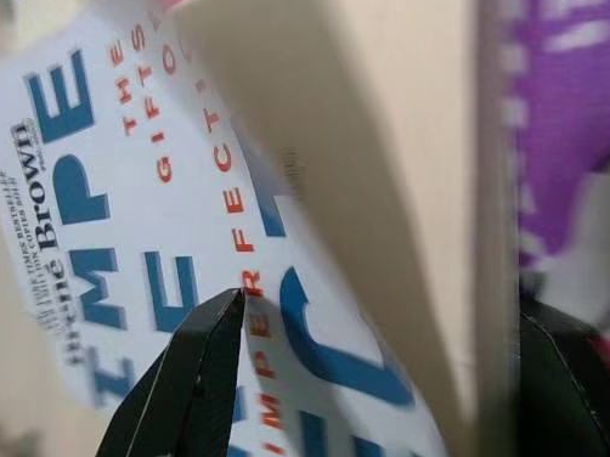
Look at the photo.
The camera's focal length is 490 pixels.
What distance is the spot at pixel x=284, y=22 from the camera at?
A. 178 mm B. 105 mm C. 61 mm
B
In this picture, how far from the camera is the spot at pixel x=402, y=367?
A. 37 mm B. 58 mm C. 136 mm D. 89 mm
D
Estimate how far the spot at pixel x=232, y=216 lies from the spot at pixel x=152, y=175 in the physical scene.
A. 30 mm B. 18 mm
A
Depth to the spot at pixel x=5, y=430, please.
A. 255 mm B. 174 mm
A
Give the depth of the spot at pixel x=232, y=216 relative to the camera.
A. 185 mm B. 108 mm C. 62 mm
B
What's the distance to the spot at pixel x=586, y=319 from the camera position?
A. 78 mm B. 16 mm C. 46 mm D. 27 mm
A
